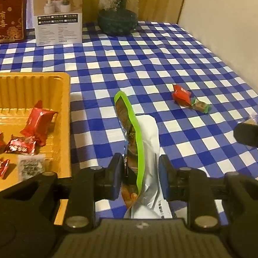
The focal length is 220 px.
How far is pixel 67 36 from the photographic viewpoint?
0.554m

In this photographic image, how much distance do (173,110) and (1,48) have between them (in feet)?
1.633

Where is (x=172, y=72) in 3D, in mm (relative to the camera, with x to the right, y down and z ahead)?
(111, -142, 536)

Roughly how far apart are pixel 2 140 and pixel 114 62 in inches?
13.04

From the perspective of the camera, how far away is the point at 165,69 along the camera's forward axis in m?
0.540

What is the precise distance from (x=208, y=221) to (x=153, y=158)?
0.279ft

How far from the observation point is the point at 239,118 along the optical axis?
445 mm

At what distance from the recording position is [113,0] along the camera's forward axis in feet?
1.785

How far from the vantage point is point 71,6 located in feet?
1.613

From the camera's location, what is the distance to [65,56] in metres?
0.526

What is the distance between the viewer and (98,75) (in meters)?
0.487

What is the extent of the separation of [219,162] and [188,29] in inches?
23.42

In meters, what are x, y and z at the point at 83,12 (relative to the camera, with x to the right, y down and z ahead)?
(-0.155, -0.377, 0.640)

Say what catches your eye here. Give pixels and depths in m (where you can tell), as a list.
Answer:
- glass jar (118,10)
- tall snack pouch (143,137)
- green-wrapped candy (201,105): 0.438 m
- red packet (181,94): 0.432 m
- white box (58,10): 0.489 m
- tray (0,79): 0.344 m

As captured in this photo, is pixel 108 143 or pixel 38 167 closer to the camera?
pixel 38 167

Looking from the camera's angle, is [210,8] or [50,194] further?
[210,8]

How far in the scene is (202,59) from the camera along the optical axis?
608 mm

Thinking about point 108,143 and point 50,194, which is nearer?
point 50,194
